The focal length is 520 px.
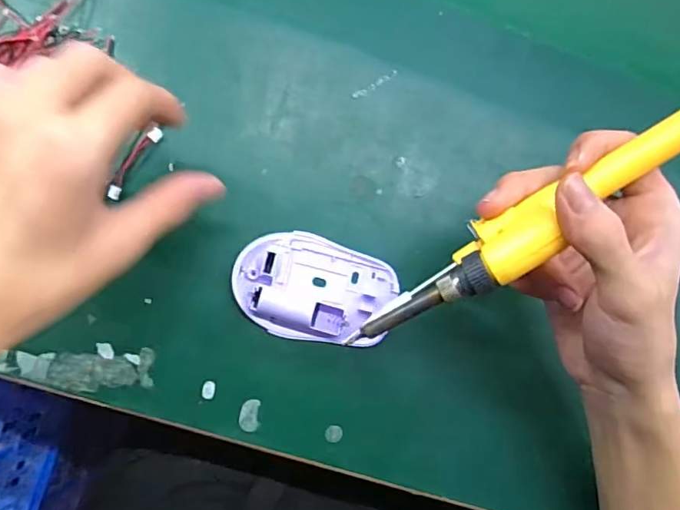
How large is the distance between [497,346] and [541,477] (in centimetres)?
9.1

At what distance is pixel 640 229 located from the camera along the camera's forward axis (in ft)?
0.767

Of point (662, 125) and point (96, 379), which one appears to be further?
point (96, 379)

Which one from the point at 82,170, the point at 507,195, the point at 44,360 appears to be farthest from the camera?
the point at 44,360

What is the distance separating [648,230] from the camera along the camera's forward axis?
0.230 metres

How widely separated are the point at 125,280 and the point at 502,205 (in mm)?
218

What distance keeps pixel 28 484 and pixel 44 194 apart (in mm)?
548

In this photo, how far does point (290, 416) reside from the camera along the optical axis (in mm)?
315

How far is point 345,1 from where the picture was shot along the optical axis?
340 millimetres

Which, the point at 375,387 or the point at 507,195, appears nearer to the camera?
the point at 507,195

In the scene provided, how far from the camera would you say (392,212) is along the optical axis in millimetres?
330

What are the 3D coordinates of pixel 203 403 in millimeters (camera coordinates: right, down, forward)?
(-82, 90, 315)

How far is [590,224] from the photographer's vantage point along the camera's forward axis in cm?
20.5

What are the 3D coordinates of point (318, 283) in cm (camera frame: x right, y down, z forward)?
(-1.3, 1.8, 32.2)

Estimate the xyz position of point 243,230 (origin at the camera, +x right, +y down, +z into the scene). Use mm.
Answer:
(-58, -14, 327)

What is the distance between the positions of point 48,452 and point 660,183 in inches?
26.47

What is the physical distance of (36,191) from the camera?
0.689 ft

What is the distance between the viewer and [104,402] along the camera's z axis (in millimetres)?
312

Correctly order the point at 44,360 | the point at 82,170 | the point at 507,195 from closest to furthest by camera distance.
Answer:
the point at 82,170
the point at 507,195
the point at 44,360

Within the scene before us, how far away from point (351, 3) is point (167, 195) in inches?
6.84

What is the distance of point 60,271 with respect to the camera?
224mm

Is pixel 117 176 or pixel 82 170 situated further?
pixel 117 176

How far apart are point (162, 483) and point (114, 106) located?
305mm
